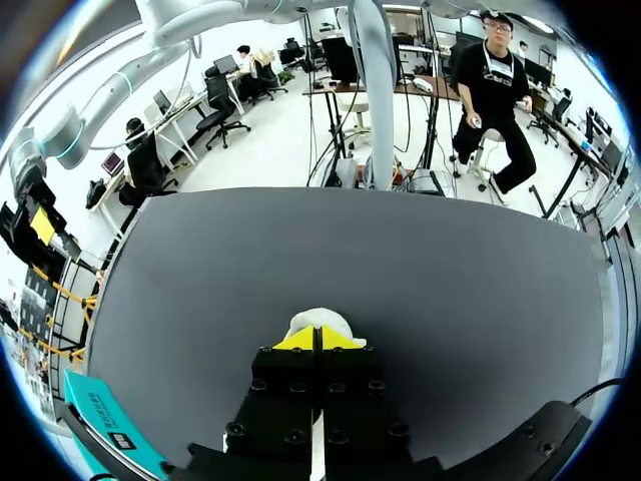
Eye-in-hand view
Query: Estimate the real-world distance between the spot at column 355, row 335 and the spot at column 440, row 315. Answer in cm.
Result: About 12.8 cm, straight-line.
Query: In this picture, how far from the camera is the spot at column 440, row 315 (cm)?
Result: 25.7 cm, roughly.
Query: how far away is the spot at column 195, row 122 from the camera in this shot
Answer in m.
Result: The spot at column 195, row 122 sits about 2.764 m away.
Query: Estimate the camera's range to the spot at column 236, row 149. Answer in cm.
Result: About 230.9 cm.
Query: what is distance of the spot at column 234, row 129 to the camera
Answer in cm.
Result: Roughly 275.4 cm.
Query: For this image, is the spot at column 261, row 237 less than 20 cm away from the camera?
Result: no
